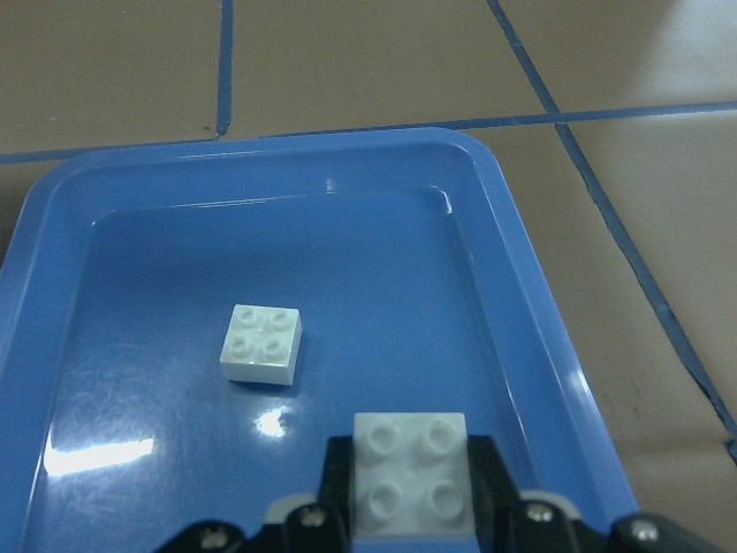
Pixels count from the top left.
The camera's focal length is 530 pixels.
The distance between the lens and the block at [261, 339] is 24.9 centimetres.
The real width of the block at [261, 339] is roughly 3.3 centimetres.
